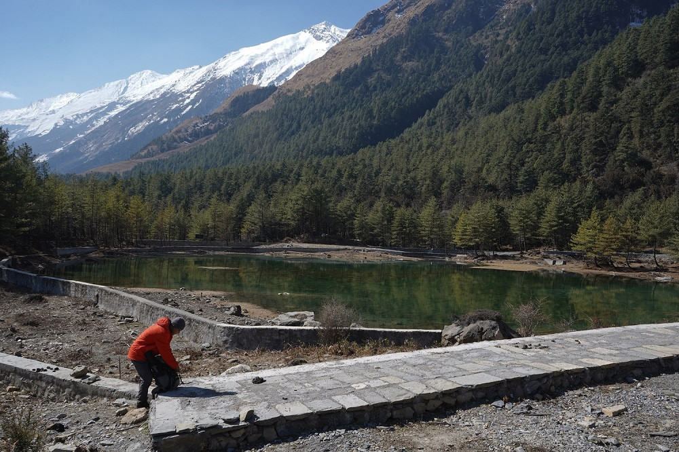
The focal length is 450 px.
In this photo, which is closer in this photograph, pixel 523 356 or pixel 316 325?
pixel 523 356

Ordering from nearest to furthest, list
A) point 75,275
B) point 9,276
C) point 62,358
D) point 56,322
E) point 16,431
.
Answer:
point 16,431
point 62,358
point 56,322
point 9,276
point 75,275

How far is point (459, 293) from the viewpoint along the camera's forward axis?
120ft

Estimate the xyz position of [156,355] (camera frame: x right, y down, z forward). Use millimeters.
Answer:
(-3120, 2217, 7605)

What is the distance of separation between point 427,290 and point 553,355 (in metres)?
28.4

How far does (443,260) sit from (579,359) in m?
70.0

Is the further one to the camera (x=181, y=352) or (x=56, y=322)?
(x=56, y=322)

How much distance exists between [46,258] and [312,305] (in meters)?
36.1

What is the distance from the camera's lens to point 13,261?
39031 mm

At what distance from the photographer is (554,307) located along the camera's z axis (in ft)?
100

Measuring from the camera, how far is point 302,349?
13.7 m

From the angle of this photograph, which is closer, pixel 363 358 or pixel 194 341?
pixel 363 358

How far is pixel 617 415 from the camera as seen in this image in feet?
24.3

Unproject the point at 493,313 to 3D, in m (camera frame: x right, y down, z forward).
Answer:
(5.26, 2.99, 15.20)

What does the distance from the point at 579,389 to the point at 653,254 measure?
2751 inches

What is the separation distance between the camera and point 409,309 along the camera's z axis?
27750mm

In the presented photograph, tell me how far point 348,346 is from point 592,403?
23.3ft

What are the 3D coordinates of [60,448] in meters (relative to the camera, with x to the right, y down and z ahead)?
(-3.78, 3.02, 6.05)

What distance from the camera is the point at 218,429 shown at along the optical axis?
6.04 metres

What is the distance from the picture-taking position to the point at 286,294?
108ft

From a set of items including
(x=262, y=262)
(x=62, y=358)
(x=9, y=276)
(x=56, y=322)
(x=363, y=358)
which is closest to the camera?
(x=363, y=358)

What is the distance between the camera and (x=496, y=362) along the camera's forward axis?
9547mm

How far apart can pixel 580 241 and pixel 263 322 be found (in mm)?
64091
